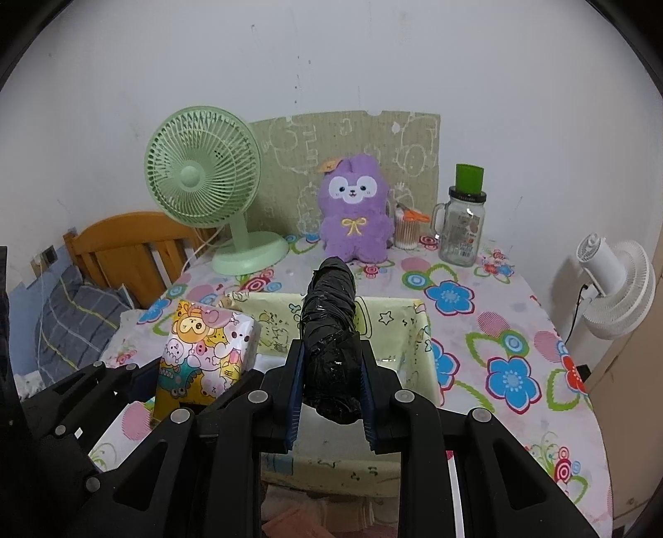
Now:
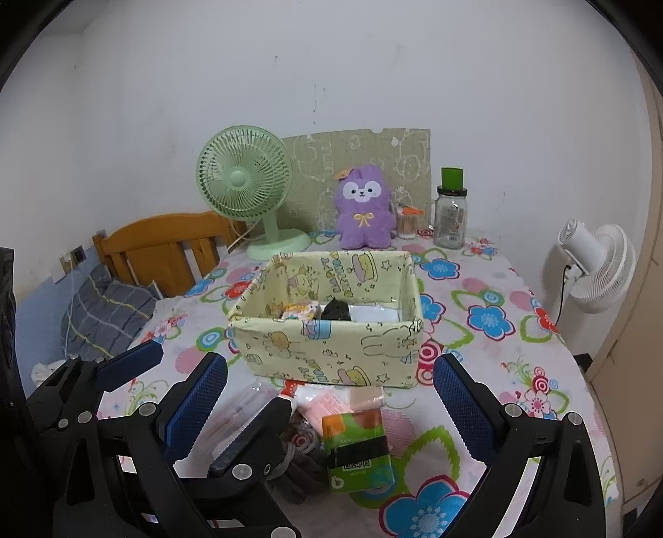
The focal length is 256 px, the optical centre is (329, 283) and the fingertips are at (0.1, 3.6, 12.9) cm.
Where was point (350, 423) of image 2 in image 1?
out of view
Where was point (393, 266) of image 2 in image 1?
[395, 320]
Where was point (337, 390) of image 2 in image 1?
[311, 501]
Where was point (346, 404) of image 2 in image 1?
[322, 527]
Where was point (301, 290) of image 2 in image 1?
[265, 341]
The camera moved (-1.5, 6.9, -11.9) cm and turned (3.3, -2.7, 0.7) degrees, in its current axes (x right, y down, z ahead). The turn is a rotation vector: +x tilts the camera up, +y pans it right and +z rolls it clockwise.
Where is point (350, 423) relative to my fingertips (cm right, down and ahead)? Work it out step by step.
Match in image 1: out of view, so can't triangulate
Depth by eye ~ 19.4 cm
Right of the camera ~ 1.8 cm
Down from the camera ~ 11.9 cm
From the fingertips = (right, down, depth) - fingertips = (1.8, 11.9, 19.4) - (0.1, 3.6, 12.9) = (1.7, 8.3, 6.5) cm
Would the fingertips close on that exact spot? no
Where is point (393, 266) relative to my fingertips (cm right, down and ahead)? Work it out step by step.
Match in image 1: (395, 320)
Lens distortion: small
With the camera's turn undone = (395, 320) rotated by (-3.3, 2.7, -0.7) degrees = (409, 335)
Parallax in y = 335 - 266 = 69 px
Pixels from centre = 335 - 283 = 52 px
Depth = (focal length * move down - pixels from centre * move ahead) / parallax = (256 * 6.9 - 52 * (-11.9)) / 69 = (1766.4 - (-618.8)) / 69 = 2385.2 / 69 = 34.6 cm
Right of the camera ~ 8.8 cm
Down from the camera ~ -2.4 cm
From the fingertips = (right, down, depth) - fingertips = (8.8, -2.4, 34.6) - (0.1, 3.6, 12.9) = (8.7, -6.0, 21.7) cm
Would the fingertips close on that exact spot? no
